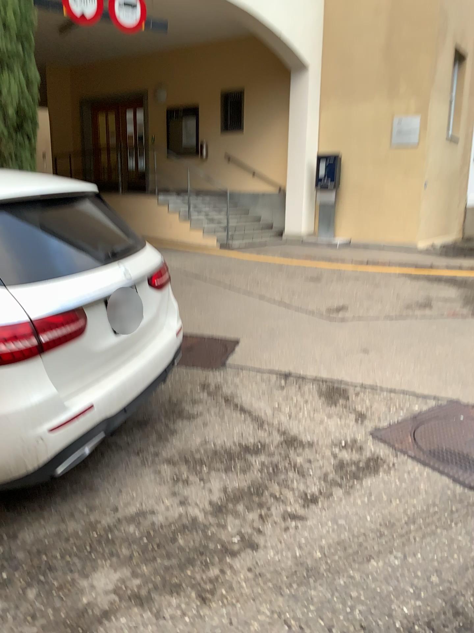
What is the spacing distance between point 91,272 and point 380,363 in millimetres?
2495

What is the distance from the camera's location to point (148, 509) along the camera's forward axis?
230 cm

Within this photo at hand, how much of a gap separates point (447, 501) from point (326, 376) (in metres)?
1.48

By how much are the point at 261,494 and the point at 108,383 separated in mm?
864

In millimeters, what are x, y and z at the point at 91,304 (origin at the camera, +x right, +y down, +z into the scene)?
(-622, -23, 2252)

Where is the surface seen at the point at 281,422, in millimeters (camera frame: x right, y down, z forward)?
(267, 665, 3082)

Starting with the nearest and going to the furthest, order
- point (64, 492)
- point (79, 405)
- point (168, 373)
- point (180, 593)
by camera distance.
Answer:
point (180, 593) → point (79, 405) → point (64, 492) → point (168, 373)

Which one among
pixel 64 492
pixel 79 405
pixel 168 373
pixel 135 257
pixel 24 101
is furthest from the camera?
pixel 24 101

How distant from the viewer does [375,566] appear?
1981 millimetres

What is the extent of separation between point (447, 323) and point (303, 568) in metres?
3.35

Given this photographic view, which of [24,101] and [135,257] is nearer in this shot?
[135,257]

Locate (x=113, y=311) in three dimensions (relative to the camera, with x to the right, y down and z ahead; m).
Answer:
(-0.56, 0.01, 2.42)

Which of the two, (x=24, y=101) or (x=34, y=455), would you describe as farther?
(x=24, y=101)

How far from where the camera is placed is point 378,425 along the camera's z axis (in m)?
3.07

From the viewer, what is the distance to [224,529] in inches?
85.6

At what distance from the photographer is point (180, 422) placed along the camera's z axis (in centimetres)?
308

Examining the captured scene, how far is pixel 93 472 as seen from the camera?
2572 millimetres

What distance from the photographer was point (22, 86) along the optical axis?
4.16 m

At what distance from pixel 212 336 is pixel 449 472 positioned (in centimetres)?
230

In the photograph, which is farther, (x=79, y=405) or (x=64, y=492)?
(x=64, y=492)

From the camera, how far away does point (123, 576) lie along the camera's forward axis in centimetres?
192

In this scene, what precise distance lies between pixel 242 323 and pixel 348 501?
8.09 ft

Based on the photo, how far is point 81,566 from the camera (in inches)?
77.7
